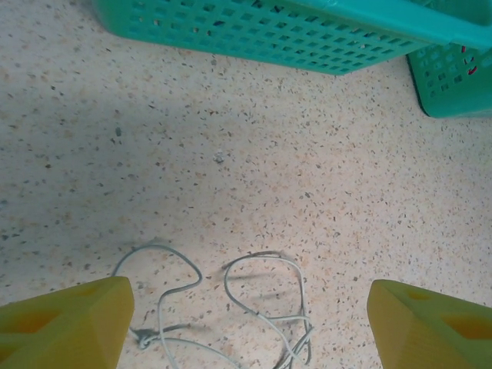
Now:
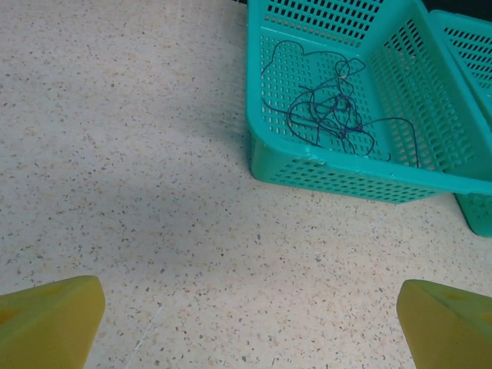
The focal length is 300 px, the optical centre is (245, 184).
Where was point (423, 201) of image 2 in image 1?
[371, 71]
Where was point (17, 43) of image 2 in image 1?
out of view
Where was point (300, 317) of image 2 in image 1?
[189, 248]
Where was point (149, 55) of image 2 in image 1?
out of view
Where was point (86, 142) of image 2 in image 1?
out of view
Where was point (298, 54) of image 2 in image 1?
out of view
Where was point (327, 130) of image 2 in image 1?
out of view
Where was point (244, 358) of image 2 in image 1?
hidden
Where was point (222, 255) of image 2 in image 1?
[48, 167]
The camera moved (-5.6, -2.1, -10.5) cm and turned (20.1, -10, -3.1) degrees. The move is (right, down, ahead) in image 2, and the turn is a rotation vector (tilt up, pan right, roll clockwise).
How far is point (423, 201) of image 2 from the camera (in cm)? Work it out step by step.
Match in image 1: (371, 71)
Lens distortion: small
With the camera's turn undone = (371, 71) rotated by (-20.1, 10, 3.1) degrees = (431, 185)
Disparity in y = 185 - 201 = -16 px
Pixels from centre = 185 - 184 = 1 px
Depth = (focal length * move down - pixels from centre * move ahead) / disparity = (300 * (-2.1) - 1 * (-10.5)) / (-16) = (-630 - (-10.5)) / (-16) = -619.5 / (-16) = 38.7 cm
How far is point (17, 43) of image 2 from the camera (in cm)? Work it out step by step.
Match in image 1: out of view, so can't triangulate
Estimated depth ~ 32.6 cm
